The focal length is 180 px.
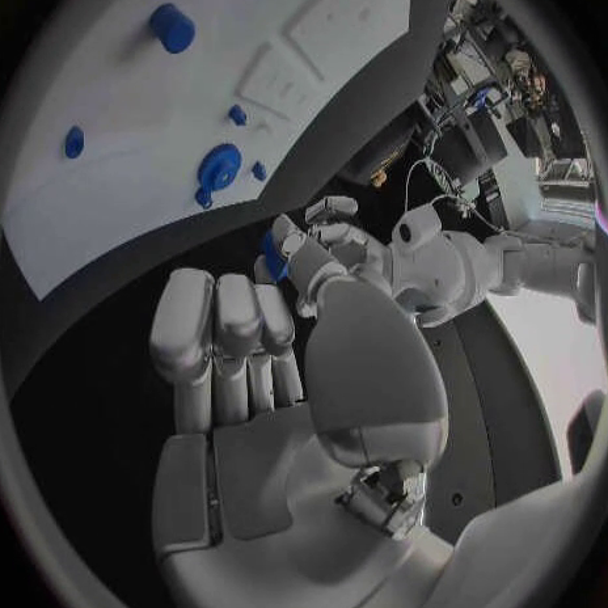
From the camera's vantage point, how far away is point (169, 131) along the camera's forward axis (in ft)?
0.320

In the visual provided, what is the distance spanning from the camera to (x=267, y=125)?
0.184 meters

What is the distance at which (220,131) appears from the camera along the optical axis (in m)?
0.143

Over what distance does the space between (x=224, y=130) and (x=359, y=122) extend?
0.366 m

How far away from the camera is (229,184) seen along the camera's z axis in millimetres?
203

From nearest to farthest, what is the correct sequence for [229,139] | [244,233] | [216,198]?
[229,139], [216,198], [244,233]

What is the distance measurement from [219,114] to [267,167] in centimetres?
15.9

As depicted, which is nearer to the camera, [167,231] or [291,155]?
[167,231]

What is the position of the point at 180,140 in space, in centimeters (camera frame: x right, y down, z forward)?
(-11.6, -12.2, 11.4)

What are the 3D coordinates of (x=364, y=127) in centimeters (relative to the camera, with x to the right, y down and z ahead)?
(17.2, -39.6, 38.6)

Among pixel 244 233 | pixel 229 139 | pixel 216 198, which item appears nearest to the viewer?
pixel 229 139

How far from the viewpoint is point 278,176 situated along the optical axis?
34.4cm

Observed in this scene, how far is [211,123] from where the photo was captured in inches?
4.96

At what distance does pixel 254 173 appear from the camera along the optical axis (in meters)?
0.245

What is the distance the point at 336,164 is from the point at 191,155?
0.516 metres

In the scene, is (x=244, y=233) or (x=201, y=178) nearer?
(x=201, y=178)

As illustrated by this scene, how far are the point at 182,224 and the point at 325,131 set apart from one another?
307 millimetres

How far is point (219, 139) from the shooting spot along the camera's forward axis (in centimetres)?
15.1

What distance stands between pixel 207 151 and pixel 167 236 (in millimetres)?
133

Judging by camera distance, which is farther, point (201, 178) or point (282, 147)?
point (282, 147)

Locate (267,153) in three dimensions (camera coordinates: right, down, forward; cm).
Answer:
(-5.7, -19.2, 24.1)

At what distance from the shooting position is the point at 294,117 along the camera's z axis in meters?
0.198

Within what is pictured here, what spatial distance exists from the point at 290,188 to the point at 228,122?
0.324m
